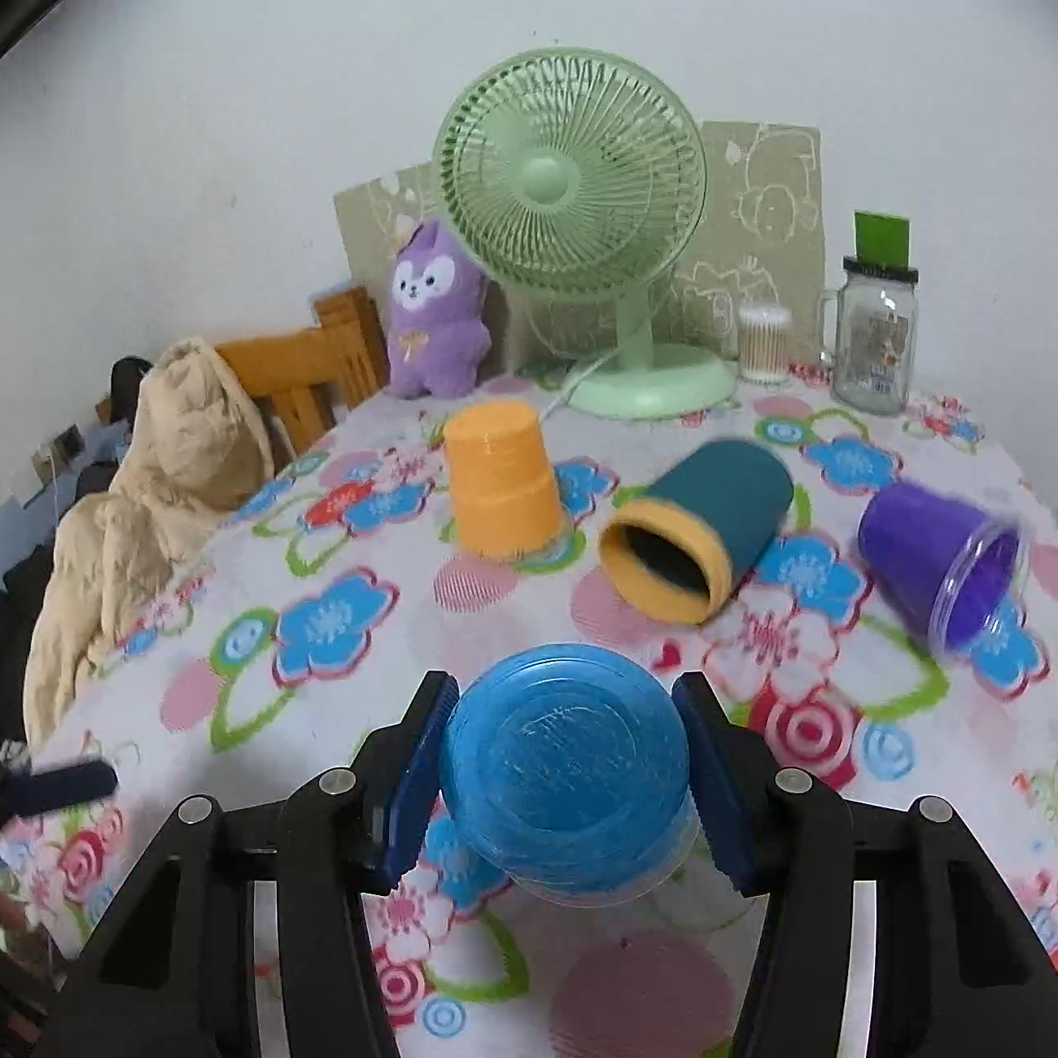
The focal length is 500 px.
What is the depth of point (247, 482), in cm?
71.6
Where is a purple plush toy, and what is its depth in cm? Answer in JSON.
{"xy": [439, 339], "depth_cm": 50.2}
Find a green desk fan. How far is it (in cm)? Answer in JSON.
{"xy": [570, 167], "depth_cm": 26.8}
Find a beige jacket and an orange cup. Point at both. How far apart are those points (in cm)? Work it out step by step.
Beige jacket: pixel (199, 449), depth ≈ 57.8 cm
Orange cup: pixel (507, 509), depth ≈ 26.9 cm
Difference across the image ≈ 51.7 cm
Depth difference = 57.8 - 26.9 = 30.9 cm
Total distance = √(difference across the image² + depth difference²) = √(51.7² + 30.9²) = 60.2 cm
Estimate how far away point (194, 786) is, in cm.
18.9
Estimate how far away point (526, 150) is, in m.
0.269
